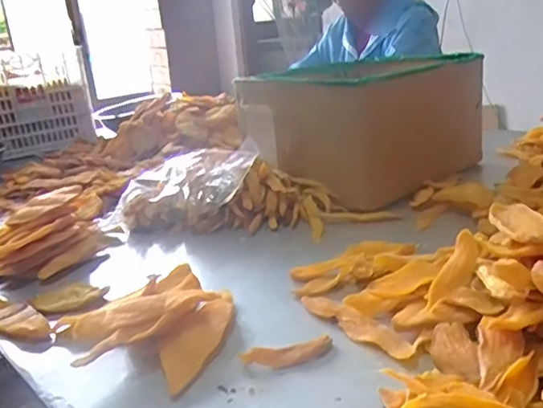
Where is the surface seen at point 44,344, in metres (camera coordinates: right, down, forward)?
(-0.241, 0.149, 0.588)

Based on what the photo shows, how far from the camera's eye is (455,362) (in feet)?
1.58

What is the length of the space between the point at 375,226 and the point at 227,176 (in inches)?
9.93

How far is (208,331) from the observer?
561 millimetres

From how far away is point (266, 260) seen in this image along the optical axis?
0.77 meters

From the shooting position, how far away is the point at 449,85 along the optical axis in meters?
0.96

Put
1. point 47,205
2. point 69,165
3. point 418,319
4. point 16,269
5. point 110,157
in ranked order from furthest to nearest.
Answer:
1. point 110,157
2. point 69,165
3. point 47,205
4. point 16,269
5. point 418,319

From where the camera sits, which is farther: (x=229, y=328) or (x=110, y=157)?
(x=110, y=157)

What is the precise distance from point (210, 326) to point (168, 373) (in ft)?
0.24

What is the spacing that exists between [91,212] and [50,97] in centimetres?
77.7

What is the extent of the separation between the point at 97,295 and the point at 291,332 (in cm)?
25.8

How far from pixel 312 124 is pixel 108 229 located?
1.258 ft

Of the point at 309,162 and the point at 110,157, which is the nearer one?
the point at 309,162

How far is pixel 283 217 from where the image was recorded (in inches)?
35.01

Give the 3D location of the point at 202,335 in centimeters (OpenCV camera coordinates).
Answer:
(-6.9, 13.2, 55.5)

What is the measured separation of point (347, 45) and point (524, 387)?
1.59 meters

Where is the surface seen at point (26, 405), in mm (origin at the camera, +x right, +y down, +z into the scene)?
(-709, 582, 1599)

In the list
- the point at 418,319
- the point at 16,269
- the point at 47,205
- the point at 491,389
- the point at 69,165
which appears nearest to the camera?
the point at 491,389

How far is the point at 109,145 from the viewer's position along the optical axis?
138.3 cm

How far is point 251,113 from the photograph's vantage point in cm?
101.4

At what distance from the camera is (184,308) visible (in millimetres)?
577

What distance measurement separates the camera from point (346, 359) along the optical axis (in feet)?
1.71

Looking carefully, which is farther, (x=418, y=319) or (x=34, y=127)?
(x=34, y=127)
